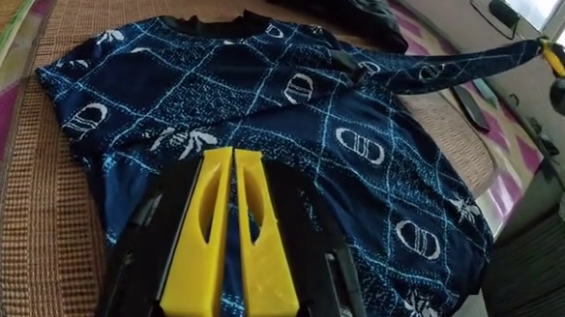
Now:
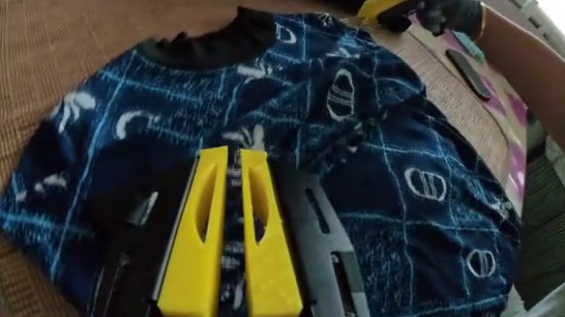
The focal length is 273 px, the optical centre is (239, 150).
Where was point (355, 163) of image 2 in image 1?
[291, 110]
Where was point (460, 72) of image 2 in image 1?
[458, 102]
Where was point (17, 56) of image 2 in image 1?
[86, 10]
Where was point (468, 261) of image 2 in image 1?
[400, 227]
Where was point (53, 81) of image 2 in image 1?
[105, 25]
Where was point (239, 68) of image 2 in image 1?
[225, 41]
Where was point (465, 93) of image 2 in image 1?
[454, 115]
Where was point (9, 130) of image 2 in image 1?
[67, 41]
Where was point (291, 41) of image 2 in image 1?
[278, 36]
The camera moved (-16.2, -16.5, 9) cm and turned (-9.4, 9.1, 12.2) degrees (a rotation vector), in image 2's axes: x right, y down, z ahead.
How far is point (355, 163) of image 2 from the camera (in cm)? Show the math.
Same point in image 1: (291, 110)
Lens distortion: too large to triangulate
Depth ≈ 34.5 cm
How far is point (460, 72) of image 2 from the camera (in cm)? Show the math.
Same point in image 1: (458, 102)
Lens distortion: too large to triangulate
Depth ≈ 66.4 cm
